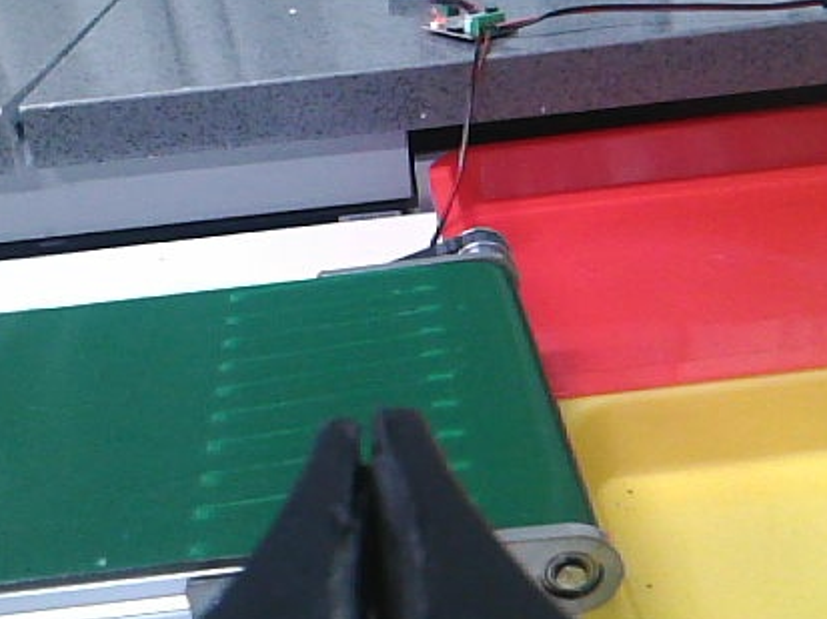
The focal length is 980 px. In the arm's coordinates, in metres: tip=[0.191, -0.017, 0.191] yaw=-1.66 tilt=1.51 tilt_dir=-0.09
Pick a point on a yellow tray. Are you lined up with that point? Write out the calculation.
Yellow tray: pixel (803, 521)
Where the gripper would land if lowered vertically: below the image
Error right in the image ≈ 0.132 m
Error up in the image ≈ 0.179 m
Image right, in the arm's axes = (cos(yaw), sin(yaw)) = (cos(-1.66), sin(-1.66)) = (-0.089, -0.996)
Image up, in the arm's axes = (-sin(yaw), cos(yaw)) = (0.996, -0.089)
Move = error right × image right + error up × image up = 0.132 × (-0.089, -0.996) + 0.179 × (0.996, -0.089) = (0.167, -0.147) m
New position = tip + move = (0.191, -0.017) + (0.167, -0.147) = (0.358, -0.164) m
Distance to move = √(0.167² + (-0.147)²) = 0.222 m
Lined up (within 0.02 m)? 0.222 ≥ 0.02, so no
